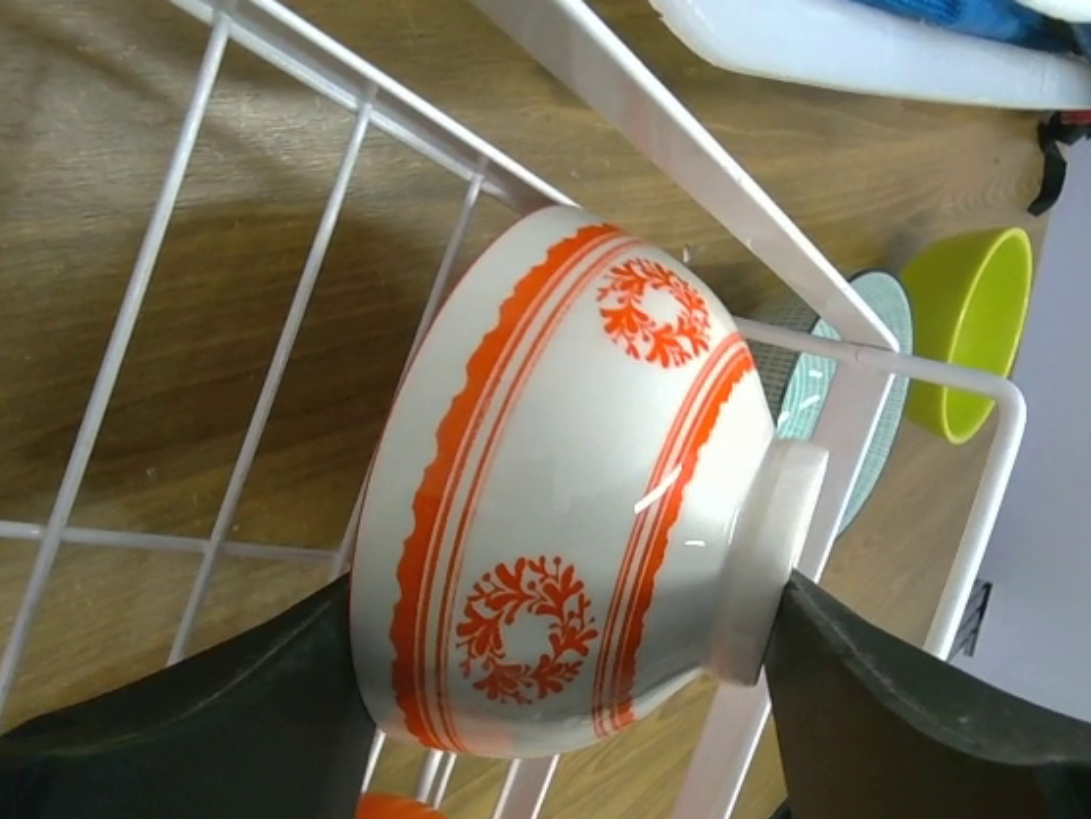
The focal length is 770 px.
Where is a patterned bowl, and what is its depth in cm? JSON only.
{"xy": [588, 514], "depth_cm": 10.5}
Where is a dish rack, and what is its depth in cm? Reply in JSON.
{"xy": [561, 34], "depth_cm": 8.8}
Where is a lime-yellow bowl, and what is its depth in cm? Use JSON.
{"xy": [966, 285], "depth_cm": 35.5}
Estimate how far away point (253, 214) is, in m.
0.17
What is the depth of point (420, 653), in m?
0.11
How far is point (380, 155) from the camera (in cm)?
18.5
